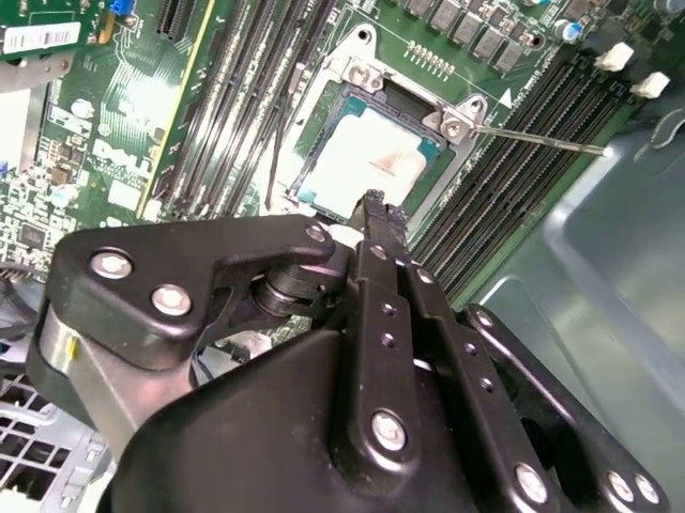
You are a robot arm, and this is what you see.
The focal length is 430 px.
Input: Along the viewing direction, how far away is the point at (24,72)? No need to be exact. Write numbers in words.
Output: thirteen centimetres
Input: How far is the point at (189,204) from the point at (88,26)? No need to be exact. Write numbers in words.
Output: eight centimetres
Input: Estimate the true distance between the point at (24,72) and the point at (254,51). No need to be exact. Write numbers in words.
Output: eight centimetres
